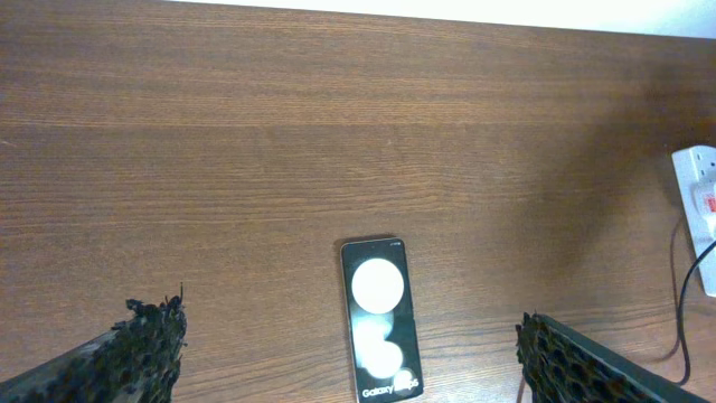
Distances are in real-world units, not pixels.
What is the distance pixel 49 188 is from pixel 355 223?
0.971 ft

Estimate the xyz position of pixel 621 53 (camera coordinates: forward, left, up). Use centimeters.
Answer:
(54.5, -39.9, 22.6)

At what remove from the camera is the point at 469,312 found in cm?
40.8

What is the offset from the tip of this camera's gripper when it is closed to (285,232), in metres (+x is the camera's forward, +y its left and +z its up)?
(0.285, 0.075, 0.002)

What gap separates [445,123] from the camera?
17.72 inches

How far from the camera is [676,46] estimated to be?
1.886 feet

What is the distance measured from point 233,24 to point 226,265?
0.271 m

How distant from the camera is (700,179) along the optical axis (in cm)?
49.6

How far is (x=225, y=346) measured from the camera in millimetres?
346

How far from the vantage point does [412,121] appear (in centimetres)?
44.0

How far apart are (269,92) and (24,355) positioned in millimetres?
330

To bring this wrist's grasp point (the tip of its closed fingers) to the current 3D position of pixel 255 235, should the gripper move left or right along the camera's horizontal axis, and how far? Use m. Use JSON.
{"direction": "left", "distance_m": 0.105}

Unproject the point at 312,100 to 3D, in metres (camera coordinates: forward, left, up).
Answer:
(0.416, 0.053, 0.117)

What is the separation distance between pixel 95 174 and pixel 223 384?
237mm

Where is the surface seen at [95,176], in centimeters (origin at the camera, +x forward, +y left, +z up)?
(35.0, 25.6, 2.5)

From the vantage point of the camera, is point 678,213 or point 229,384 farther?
point 678,213

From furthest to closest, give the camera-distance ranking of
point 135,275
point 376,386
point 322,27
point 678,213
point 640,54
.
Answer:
point 640,54, point 678,213, point 322,27, point 376,386, point 135,275

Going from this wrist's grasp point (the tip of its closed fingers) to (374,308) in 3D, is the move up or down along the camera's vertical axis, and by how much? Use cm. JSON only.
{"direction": "down", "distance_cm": 7.7}

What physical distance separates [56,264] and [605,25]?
74.6 centimetres

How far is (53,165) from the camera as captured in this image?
1.126ft

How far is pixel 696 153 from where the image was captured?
50.3 cm

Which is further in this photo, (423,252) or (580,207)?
(580,207)

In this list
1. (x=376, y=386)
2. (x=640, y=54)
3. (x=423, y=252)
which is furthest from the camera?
(x=640, y=54)

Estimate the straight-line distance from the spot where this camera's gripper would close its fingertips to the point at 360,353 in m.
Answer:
0.298

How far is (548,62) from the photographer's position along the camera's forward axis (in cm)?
50.7

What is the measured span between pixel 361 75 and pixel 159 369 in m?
0.401

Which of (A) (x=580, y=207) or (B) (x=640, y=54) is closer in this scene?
(A) (x=580, y=207)
